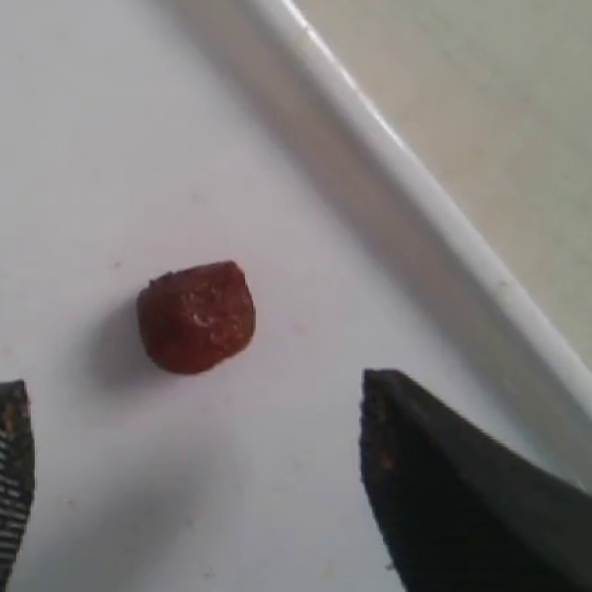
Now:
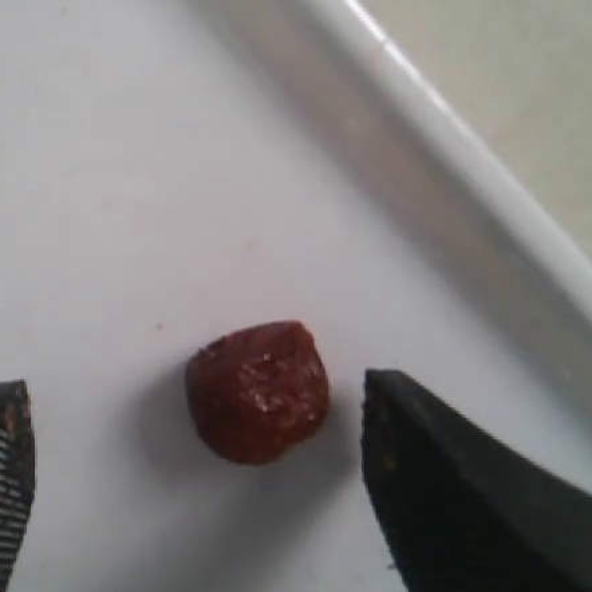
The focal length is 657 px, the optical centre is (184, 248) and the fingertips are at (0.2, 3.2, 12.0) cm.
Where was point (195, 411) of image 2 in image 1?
[144, 333]
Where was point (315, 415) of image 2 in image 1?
[243, 334]
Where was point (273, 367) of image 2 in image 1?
[210, 295]
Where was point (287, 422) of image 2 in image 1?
[221, 339]
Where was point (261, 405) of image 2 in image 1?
[200, 324]
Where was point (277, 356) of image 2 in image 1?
[214, 286]
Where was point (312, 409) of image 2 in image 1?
[241, 329]
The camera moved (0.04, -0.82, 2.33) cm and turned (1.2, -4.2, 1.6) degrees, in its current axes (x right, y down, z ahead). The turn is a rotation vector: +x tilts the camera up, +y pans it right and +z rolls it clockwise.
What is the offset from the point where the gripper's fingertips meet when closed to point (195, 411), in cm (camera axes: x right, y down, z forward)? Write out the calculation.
Same point in image 1: (144, 333)
Lens distortion: small
Without the rotation = (144, 333) rotated by (-1.2, 4.2, -1.6) degrees = (195, 347)
Shift in y = 347 - 411 = -64 px
Pixels from centre = 347 - 248 = 99 px
Depth = (focal length × move down - pixels from centre × move ahead) / shift = (657 × (-0.82) - 99 × 2.33) / (-64) = (-538.74 - 230.67) / (-64) = -769.41 / (-64) = 12.0 cm
Right of the camera = (x - centre x) × depth / focal length = (195 - 184) × 12.0 / 657 = 0.2 cm
Down from the camera = (y - centre y) × depth / focal length = (411 - 248) × 12.0 / 657 = 3.0 cm
From the fingertips = (right, down, depth) - fingertips = (0.2, 3.0, 12.0) - (0.2, 3.2, 12.0) = (0.0, -0.2, 0.0) cm
Between the fingers? yes
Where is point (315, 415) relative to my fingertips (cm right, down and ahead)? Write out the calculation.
Same point in image 1: (243, 334)
Lens distortion: small
Without the rotation = (243, 334) rotated by (-1.2, 4.2, -1.6) degrees = (295, 347)
Shift in y = 347 - 415 = -68 px
Pixels from centre = 347 - 248 = 99 px
Depth = (focal length × move down - pixels from centre × move ahead) / shift = (657 × (-0.82) - 99 × 2.33) / (-68) = (-538.74 - 230.67) / (-68) = -769.41 / (-68) = 11.3 cm
Right of the camera = (x - centre x) × depth / focal length = (315 - 184) × 11.3 / 657 = 2.3 cm
Down from the camera = (y - centre y) × depth / focal length = (415 - 248) × 11.3 / 657 = 2.9 cm
From the fingertips = (right, down, depth) - fingertips = (2.3, 2.9, 11.3) - (0.2, 3.2, 12.0) = (2.1, -0.3, -0.7) cm
Between the fingers? maybe
